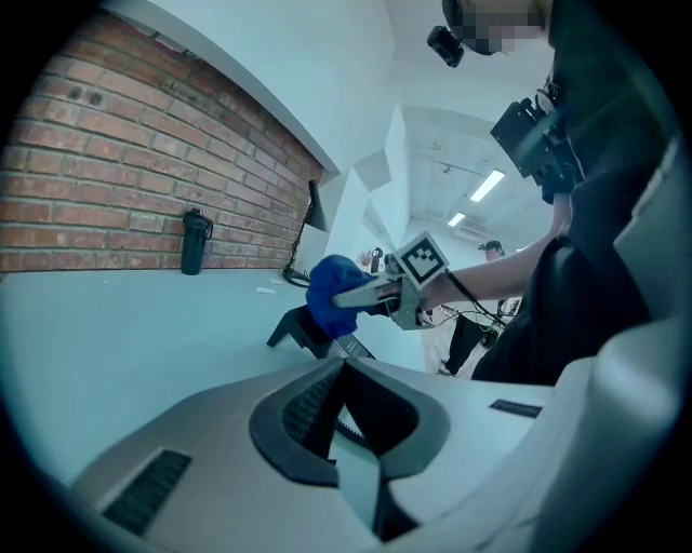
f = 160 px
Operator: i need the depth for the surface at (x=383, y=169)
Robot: roughly 98.9 cm
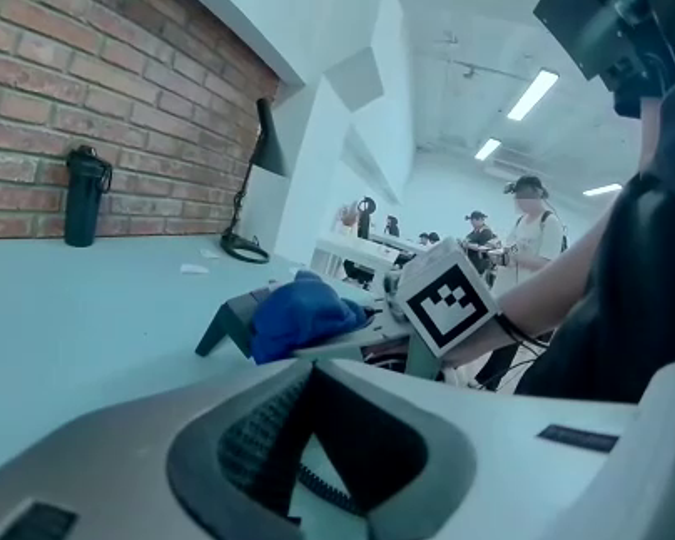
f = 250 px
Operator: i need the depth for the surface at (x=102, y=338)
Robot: roughly 24.1 cm
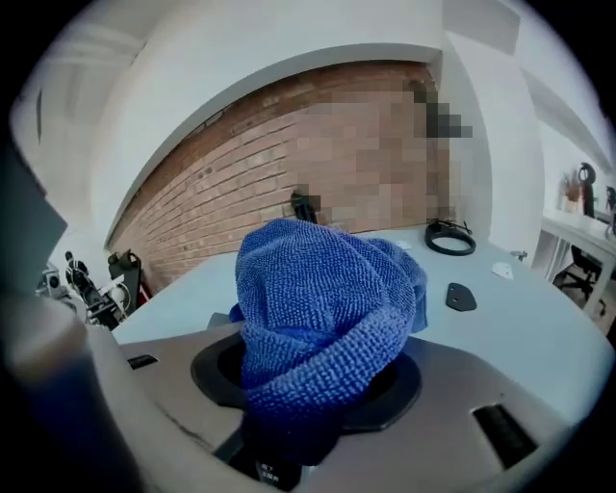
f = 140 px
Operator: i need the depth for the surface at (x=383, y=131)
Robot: roughly 41.2 cm
